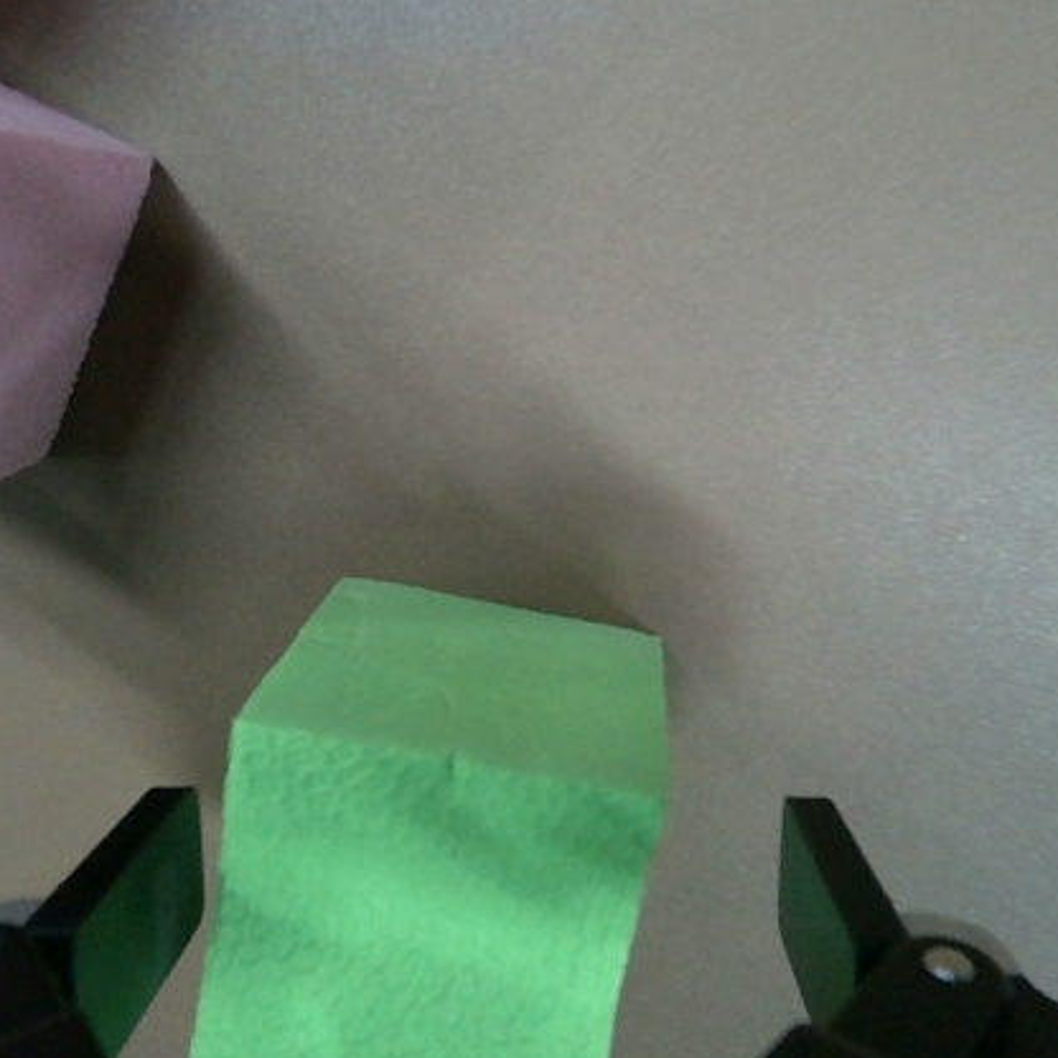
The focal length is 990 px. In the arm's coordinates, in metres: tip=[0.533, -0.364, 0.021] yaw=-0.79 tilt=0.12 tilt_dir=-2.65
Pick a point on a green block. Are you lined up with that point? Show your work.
Green block: pixel (438, 850)
Going straight down, the gripper lands at: (492, 846)
Gap right in the picture ≈ -0.004 m
Gap up in the picture ≈ 0.020 m
Picture right, in the arm's axes = (cos(yaw), sin(yaw)) = (cos(-0.79), sin(-0.79)) = (0.704, -0.710)
Picture up, in the arm's axes = (-sin(yaw), cos(yaw)) = (0.710, 0.704)
Move = gap right × picture right + gap up × picture up = -0.004 × (0.704, -0.710) + 0.020 × (0.710, 0.704) = (0.011, 0.017) m
Target = tip + move = (0.533, -0.364) + (0.011, 0.017) = (0.544, -0.347) m
Distance to move = √(0.011² + 0.017²) = 0.02025 m
Lined up (within 0.02 m)? 0.02025 ≥ 0.02, so no
